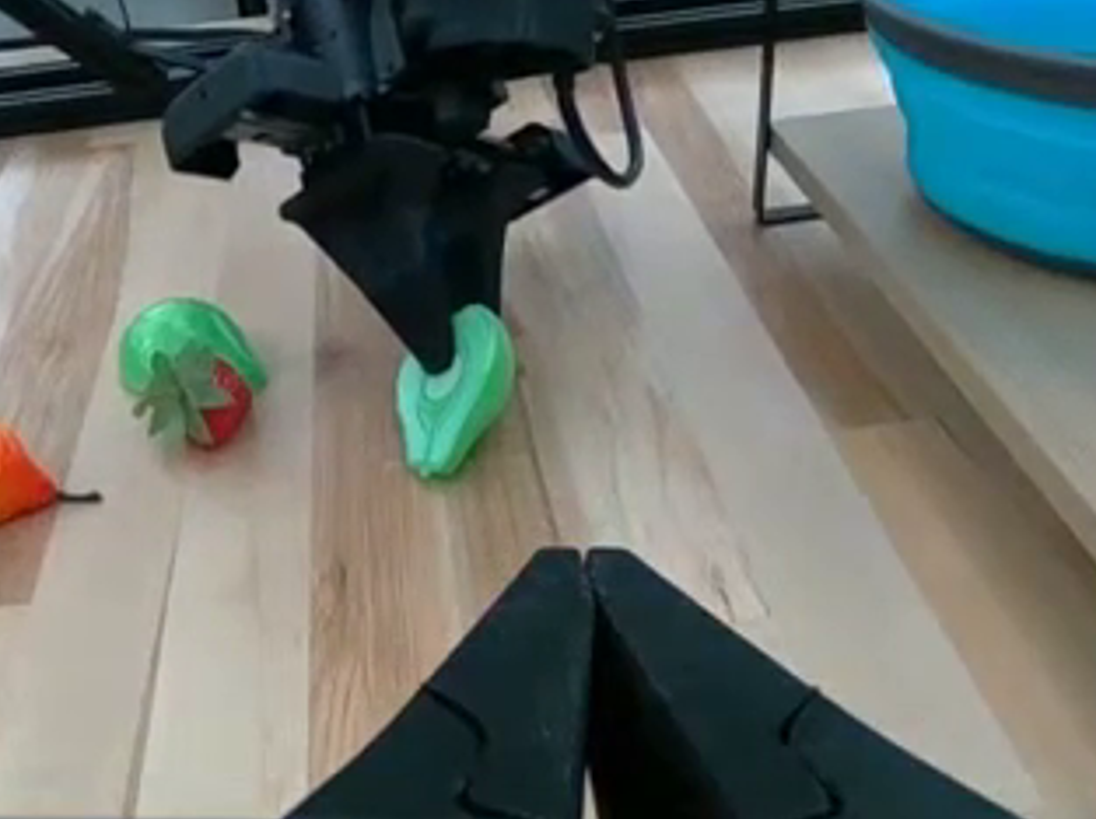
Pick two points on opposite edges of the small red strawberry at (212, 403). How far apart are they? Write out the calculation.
Actual size ≈ 3.7 cm
Endpoints: (149, 380), (248, 416)
Size in the image = √((248 − 149)² + (416 − 380)²) = 105 px
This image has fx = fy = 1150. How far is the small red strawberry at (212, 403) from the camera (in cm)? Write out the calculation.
Distance = focal length × actual size / size in the image = 1150 × 3.7 / 105 = 40.5 cm
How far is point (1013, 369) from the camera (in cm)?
33.1
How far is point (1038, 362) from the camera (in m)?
0.331
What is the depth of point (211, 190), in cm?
59.0
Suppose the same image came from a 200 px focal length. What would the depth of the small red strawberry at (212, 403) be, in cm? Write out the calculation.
Distance = focal length × actual size / size in the image = 200 × 3.7 / 105 = 7.0 cm
